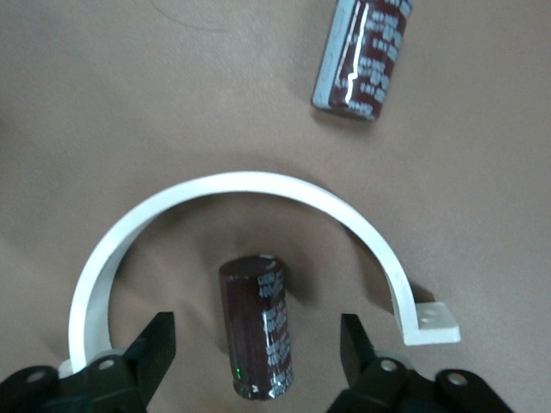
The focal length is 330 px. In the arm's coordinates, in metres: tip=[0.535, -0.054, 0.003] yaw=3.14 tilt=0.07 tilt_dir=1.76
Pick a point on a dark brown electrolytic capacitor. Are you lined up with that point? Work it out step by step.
Dark brown electrolytic capacitor: pixel (258, 331)
Going straight down, the gripper lands at: (257, 336)
Gap right in the image ≈ 0.001 m
Gap up in the image ≈ 0.010 m
Image right, in the arm's axes = (cos(yaw), sin(yaw)) = (cos(3.14), sin(3.14)) = (-1.000, 0.002)
Image up, in the arm's axes = (-sin(yaw), cos(yaw)) = (-0.002, -1.000)
Move = gap right × image right + gap up × image up = 0.001 × (-1.000, 0.002) + 0.010 × (-0.002, -1.000) = (-0.001, -0.010) m
New position = tip + move = (0.535, -0.054) + (-0.001, -0.010) = (0.534, -0.064) m
Length of the move = √((-0.001)² + (-0.010)²) = 0.010 m
Lined up (within 0.02 m)? 0.010 < 0.02, so yes
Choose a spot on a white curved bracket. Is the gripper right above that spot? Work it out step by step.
White curved bracket: pixel (258, 185)
Going straight down, the gripper lands at: (257, 336)
Gap right in the image ≈ 0.003 m
Gap up in the image ≈ 0.075 m
Image right, in the arm's axes = (cos(yaw), sin(yaw)) = (cos(3.14), sin(3.14)) = (-1.000, 0.002)
Image up, in the arm's axes = (-sin(yaw), cos(yaw)) = (-0.002, -1.000)
Move = gap right × image right + gap up × image up = 0.003 × (-1.000, 0.002) + 0.075 × (-0.002, -1.000) = (-0.003, -0.075) m
New position = tip + move = (0.535, -0.054) + (-0.003, -0.075) = (0.532, -0.129) m
Length of the move = √((-0.003)² + (-0.075)²) = 0.075 m
Lined up (within 0.02 m)? 0.075 ≥ 0.02, so no
